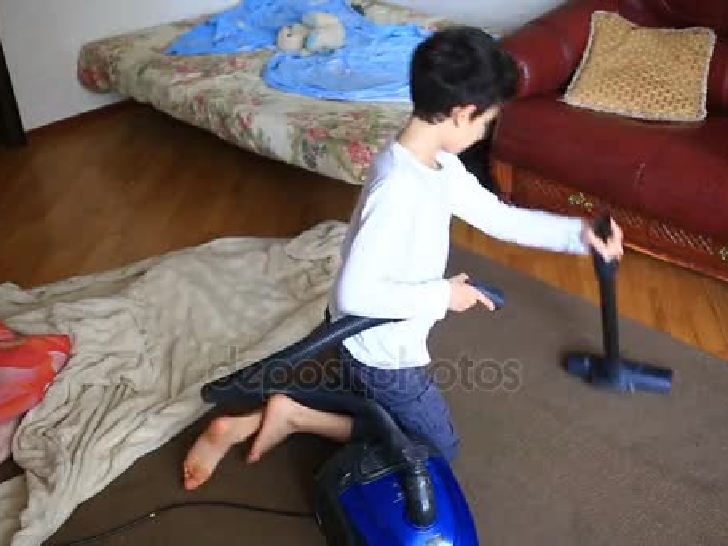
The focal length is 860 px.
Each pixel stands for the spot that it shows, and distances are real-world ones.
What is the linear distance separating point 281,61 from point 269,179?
477mm

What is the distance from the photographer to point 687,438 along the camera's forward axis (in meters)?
1.90

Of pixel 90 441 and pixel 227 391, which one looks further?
pixel 90 441

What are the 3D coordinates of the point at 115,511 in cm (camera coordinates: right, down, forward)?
(-52, 50, 180)

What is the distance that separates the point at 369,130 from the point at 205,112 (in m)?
0.69

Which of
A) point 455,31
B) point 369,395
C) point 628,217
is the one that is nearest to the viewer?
point 455,31

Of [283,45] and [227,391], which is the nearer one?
[227,391]

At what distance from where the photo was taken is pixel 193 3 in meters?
3.95

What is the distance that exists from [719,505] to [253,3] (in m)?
2.93

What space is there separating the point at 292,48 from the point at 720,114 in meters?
1.60

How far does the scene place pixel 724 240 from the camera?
2275mm

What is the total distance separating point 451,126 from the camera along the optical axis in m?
1.41

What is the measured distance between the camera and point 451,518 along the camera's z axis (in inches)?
57.9

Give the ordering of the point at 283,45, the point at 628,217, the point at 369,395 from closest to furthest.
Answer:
1. the point at 369,395
2. the point at 628,217
3. the point at 283,45

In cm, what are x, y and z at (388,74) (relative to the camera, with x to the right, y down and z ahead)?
(9, -71, 309)

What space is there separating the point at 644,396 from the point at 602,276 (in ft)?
1.19

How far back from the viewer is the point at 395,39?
3.36m

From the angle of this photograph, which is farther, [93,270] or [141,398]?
[93,270]

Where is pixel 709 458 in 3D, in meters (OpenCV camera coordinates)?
(0.74, 0.40, 1.84)

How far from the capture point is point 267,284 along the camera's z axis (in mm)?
2420

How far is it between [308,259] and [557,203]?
2.67ft

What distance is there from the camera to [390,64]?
3178 mm

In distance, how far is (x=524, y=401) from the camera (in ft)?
6.63
